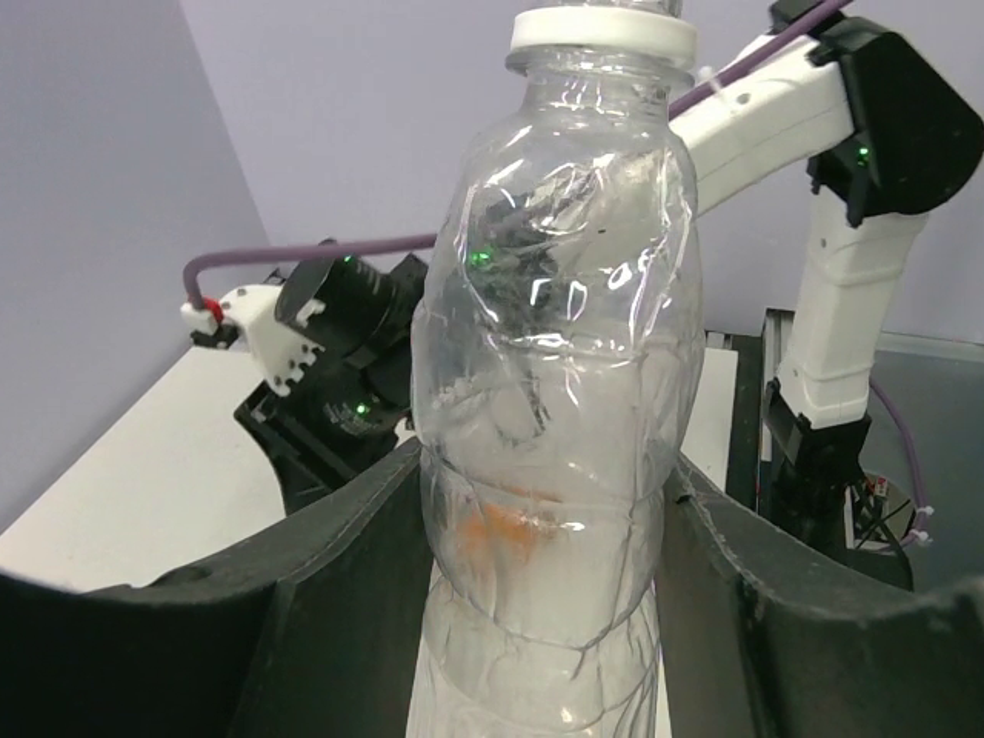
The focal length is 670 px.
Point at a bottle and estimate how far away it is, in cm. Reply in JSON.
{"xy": [558, 311], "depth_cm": 9.8}
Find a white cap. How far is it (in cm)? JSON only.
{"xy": [640, 31], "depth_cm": 9.8}
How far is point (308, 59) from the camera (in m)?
0.81
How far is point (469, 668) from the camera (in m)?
0.12
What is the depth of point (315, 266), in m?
0.36
